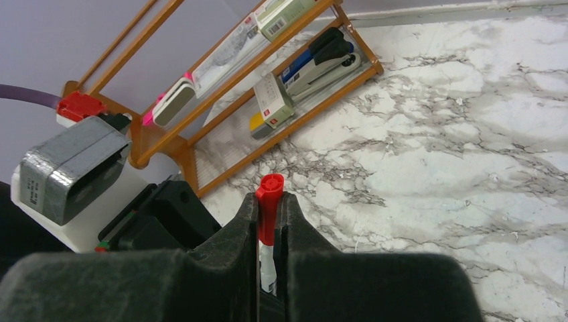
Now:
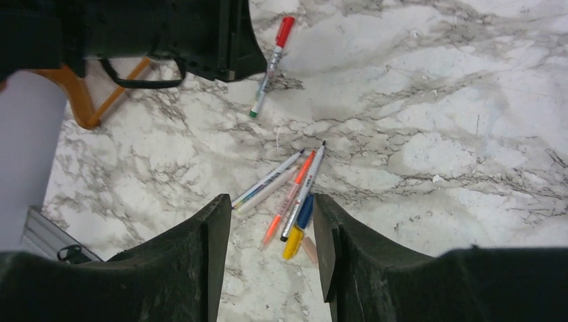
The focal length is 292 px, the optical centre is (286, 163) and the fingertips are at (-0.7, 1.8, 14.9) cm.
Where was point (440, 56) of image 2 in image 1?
[520, 201]
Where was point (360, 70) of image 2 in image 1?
[440, 200]
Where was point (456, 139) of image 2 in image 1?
[540, 286]
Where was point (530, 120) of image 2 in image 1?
out of view
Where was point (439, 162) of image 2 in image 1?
[522, 305]
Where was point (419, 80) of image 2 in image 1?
[499, 220]
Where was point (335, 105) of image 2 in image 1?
[415, 227]
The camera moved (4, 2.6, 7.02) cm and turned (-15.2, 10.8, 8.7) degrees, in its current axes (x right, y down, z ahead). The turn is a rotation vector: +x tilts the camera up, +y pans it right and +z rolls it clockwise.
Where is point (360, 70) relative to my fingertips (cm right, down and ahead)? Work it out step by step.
In image 1: (440, 200)
Lens distortion: small
Corrected for the turn = (440, 200) rotated by (15.2, -10.8, -8.7) degrees = (374, 104)
Shift in y = 104 − 70 = 34 px
Pixels from centre = 104 − 163 = -59 px
Depth = (focal length × move down − pixels from centre × move ahead) / shift = (292 × 2.6 − (-59) × 7.02) / 34 = (759.2 − (-414.18)) / 34 = 1173.38 / 34 = 34.5 cm
Right of the camera = (x − centre x) × depth / focal length = (360 − 286) × 34.5 / 292 = 8.7 cm
Down from the camera = (y − centre y) × depth / focal length = (70 − 163) × 34.5 / 292 = -11.0 cm
From the fingertips = (right, down, depth) − fingertips = (8.7, -11.0, 34.5) − (-0.7, 1.8, 14.9) = (9.4, -12.8, 19.6) cm
Between the fingers? no
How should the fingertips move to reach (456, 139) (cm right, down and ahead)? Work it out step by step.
In image 1: (540, 286)
Lens distortion: small
Corrected for the turn = (540, 286) rotated by (15.2, -10.8, -8.7) degrees = (454, 164)
Shift in y = 164 − 139 = 25 px
Pixels from centre = 164 − 163 = 1 px
Depth = (focal length × move down − pixels from centre × move ahead) / shift = (292 × 2.6 − 1 × 7.02) / 25 = (759.2 − 7.02) / 25 = 752.18 / 25 = 30.1 cm
Right of the camera ≈ 17.8 cm
Down from the camera ≈ -2.4 cm
From the fingertips = (right, down, depth) − fingertips = (17.8, -2.4, 30.1) − (-0.7, 1.8, 14.9) = (18.5, -4.2, 15.2) cm
Between the fingers? no
